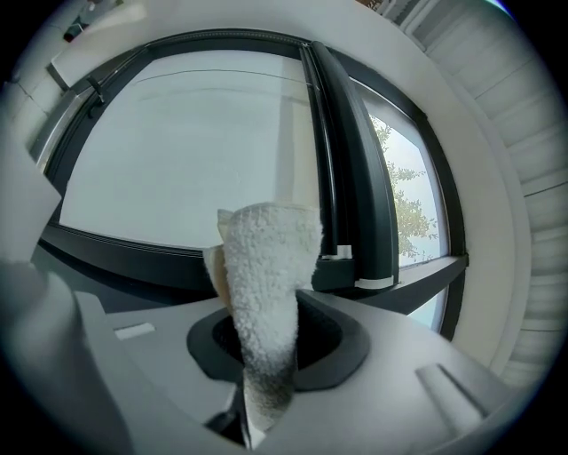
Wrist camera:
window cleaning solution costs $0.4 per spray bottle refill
Question: Depth of point (351, 309) from the viewer?
Answer: about 6.7 cm

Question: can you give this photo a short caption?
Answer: wiping down by the window

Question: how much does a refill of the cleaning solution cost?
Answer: a refill costs $0.4.

Question: How far does the cloth near (263, 293) lie from the point of view of this shot?
Answer: about 7.1 cm

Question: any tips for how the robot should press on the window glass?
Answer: gently, with light even pressure

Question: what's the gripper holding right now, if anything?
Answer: a white fluffy cloth

